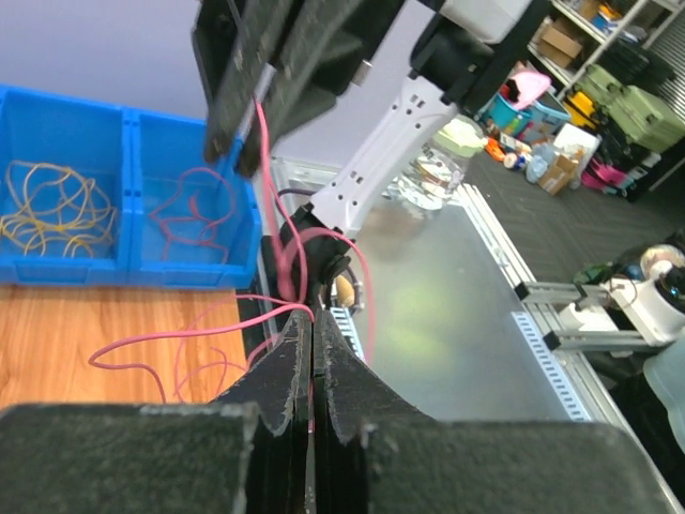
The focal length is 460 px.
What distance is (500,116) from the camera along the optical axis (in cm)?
376.6

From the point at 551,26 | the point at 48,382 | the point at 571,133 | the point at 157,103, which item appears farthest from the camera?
the point at 551,26

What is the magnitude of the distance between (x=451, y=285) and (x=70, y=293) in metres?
0.59

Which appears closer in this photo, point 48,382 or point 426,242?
point 48,382

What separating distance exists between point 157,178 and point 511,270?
2.242ft

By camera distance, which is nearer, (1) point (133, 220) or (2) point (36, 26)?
(1) point (133, 220)

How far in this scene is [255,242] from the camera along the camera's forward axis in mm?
577

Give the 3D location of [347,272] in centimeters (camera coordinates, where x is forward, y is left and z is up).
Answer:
(74.5, -0.6, -2.5)

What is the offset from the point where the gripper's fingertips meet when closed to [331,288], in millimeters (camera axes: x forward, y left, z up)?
(510, 7, -26)

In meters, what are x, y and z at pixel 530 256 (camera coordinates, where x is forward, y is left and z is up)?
(2.702, -1.067, 0.002)

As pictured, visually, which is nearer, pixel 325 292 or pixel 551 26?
pixel 325 292

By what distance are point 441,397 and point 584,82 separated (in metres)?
4.15

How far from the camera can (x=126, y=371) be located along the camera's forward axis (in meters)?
0.49

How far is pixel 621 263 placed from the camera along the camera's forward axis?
2421 millimetres

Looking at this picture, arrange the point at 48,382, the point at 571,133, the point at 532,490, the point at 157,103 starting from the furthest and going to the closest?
the point at 571,133 > the point at 157,103 > the point at 48,382 > the point at 532,490

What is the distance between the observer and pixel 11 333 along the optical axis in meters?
0.47

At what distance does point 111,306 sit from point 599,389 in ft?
2.58

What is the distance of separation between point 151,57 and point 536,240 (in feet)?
8.68

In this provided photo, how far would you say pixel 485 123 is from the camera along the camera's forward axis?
12.683 feet

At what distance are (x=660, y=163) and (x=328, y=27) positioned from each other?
450.9cm

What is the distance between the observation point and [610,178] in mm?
3781

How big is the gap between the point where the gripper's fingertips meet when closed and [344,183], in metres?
0.41

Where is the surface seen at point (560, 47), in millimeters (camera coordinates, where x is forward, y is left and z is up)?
(4173, -1910, 1842)

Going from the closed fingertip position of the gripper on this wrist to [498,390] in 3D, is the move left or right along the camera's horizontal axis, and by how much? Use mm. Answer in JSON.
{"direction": "right", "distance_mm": 243}

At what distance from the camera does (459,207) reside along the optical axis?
1.03m

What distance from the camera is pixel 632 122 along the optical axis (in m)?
3.61

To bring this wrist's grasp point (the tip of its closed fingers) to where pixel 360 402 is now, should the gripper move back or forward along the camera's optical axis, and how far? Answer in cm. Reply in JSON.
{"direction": "back", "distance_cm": 7.3}
